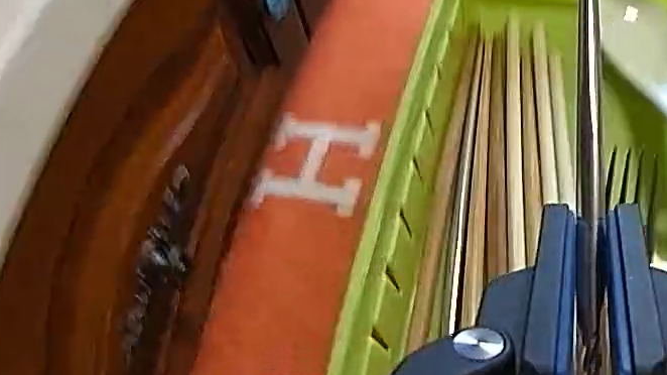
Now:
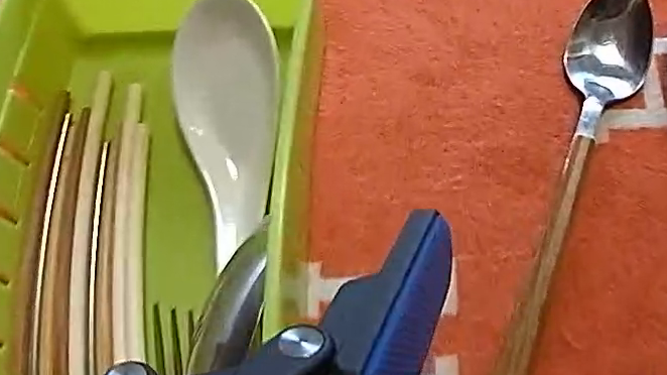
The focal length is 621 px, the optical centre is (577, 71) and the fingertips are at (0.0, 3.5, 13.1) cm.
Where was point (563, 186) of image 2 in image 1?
out of view
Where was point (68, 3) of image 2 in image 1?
out of view
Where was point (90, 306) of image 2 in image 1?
[524, 167]
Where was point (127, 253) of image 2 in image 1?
[554, 133]
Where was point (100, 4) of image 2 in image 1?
out of view
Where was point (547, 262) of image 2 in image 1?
out of view
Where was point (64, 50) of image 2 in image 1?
out of view
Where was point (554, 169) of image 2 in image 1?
out of view
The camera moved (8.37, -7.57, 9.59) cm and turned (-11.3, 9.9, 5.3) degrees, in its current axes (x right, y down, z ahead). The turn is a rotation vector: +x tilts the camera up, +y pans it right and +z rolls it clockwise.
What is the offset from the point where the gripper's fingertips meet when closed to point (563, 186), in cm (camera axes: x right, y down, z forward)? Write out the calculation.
Match in image 1: out of view, so can't triangulate
Depth ~ 17.7 cm
Right of the camera = (x - centre x) * depth / focal length = (563 - 577) * 17.7 / 621 = -0.4 cm
Down from the camera = (y - centre y) * depth / focal length = (186 - 71) * 17.7 / 621 = 3.3 cm
From the fingertips = (right, down, depth) - fingertips = (-0.4, 3.3, 17.7) - (0.0, 3.5, 13.1) = (-0.4, -0.2, 4.6) cm
Would closing now pinch that exact spot? no
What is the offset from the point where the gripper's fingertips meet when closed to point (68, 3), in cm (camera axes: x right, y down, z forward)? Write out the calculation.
Match in image 1: out of view, so can't triangulate
Depth ~ 16.5 cm
Right of the camera ~ -18.2 cm
Down from the camera ~ -2.4 cm
From the fingertips = (right, down, depth) - fingertips = (-18.2, -2.4, 16.5) - (0.0, 3.5, 13.1) = (-18.2, -5.9, 3.4) cm
Would closing now pinch that exact spot? no
